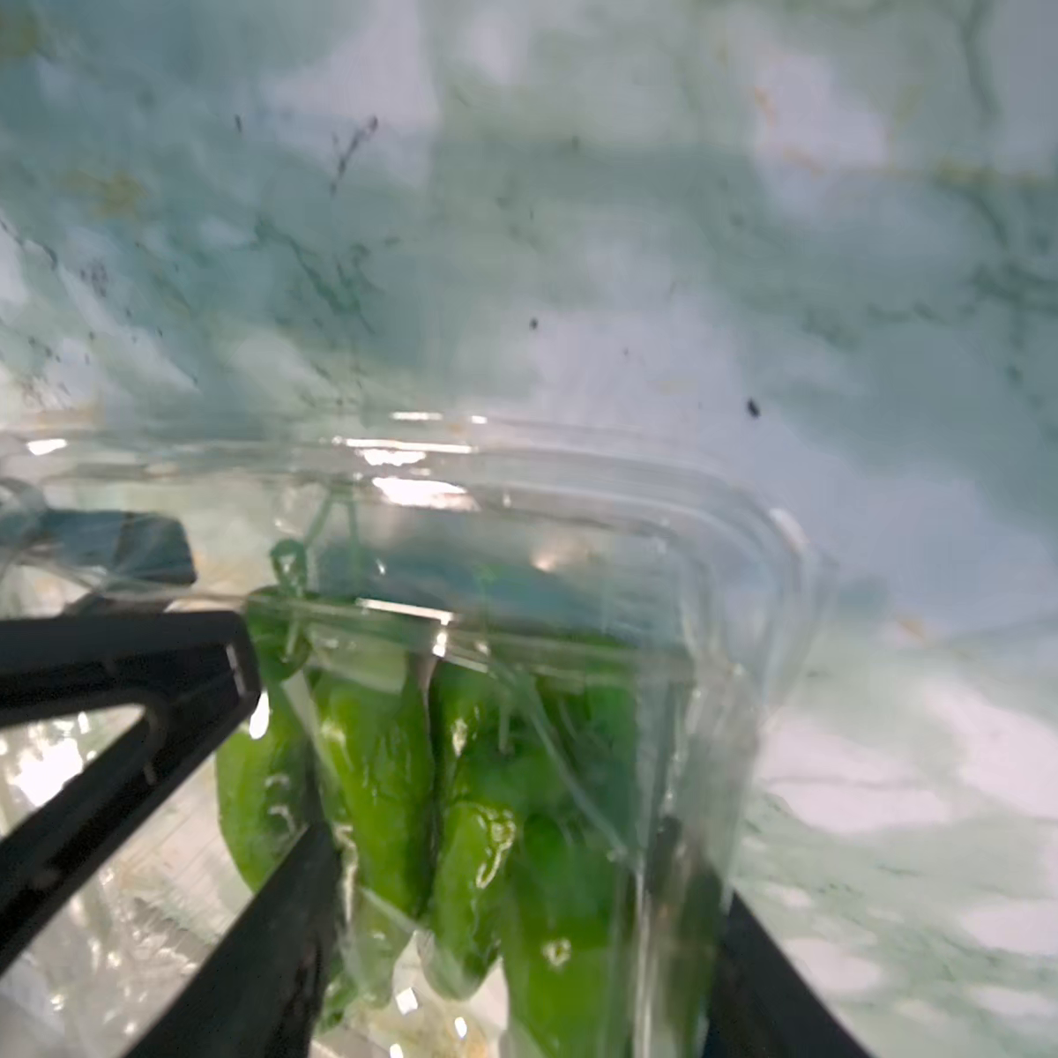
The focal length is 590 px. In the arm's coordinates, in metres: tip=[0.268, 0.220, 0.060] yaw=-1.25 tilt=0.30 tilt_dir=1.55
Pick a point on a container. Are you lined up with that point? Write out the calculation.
Container: pixel (529, 611)
Spot straight below the gripper: (534, 677)
Error right in the image ≈ -0.001 m
Error up in the image ≈ 0.018 m
Image right, in the arm's axes = (cos(yaw), sin(yaw)) = (cos(-1.25), sin(-1.25)) = (0.315, -0.949)
Image up, in the arm's axes = (-sin(yaw), cos(yaw)) = (0.949, 0.315)
Move = error right * image right + error up * image up = -0.001 * (0.315, -0.949) + 0.018 * (0.949, 0.315) = (0.017, 0.007) m
Goal = tip + move = (0.268, 0.220) + (0.017, 0.007) = (0.285, 0.227) m
Length of the move = sqrt(0.017^2 + 0.007^2) = 0.018 m
Lined up (within 0.02 m)? 0.018 < 0.02, so yes
